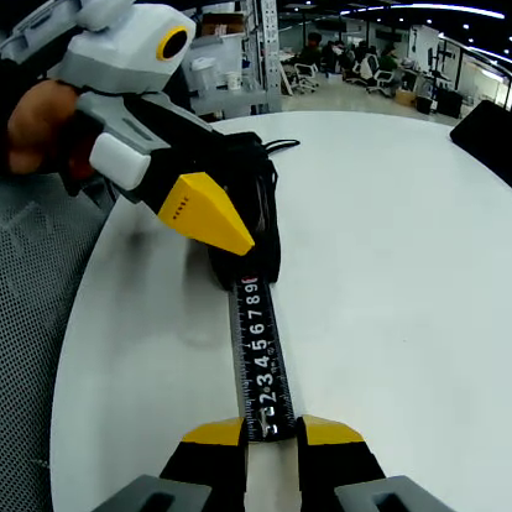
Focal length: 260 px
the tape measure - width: 0.9 inches
